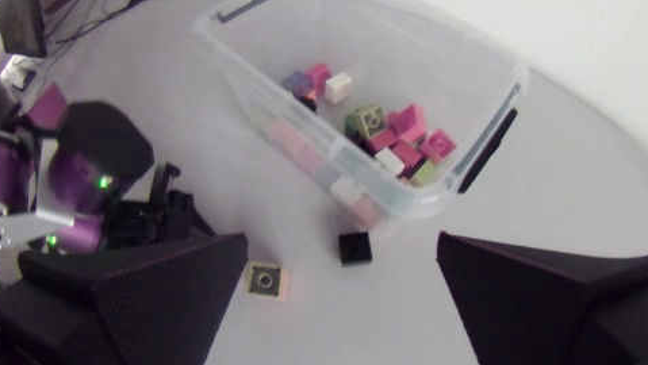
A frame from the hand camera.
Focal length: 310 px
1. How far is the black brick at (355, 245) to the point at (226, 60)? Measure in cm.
21.8 centimetres.
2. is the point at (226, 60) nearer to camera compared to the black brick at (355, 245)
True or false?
True.
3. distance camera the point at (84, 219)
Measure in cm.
17.5 centimetres.
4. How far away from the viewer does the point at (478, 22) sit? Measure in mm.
469 millimetres.
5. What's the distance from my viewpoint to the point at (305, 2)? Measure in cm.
33.7 centimetres.
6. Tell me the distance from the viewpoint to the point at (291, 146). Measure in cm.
35.2 centimetres.
